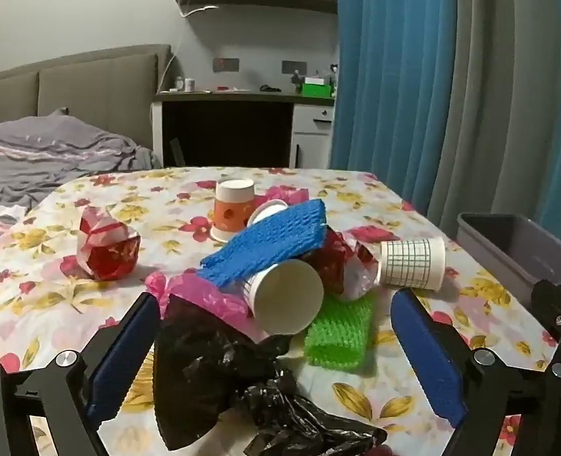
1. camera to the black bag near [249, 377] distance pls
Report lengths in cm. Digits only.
18.6
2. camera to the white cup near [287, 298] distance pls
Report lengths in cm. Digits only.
25.9
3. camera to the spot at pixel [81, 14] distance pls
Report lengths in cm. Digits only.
139.0
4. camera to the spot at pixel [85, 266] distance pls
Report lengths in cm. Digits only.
30.8
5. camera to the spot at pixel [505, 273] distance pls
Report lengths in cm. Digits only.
35.2
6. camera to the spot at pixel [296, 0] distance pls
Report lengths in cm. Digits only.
150.0
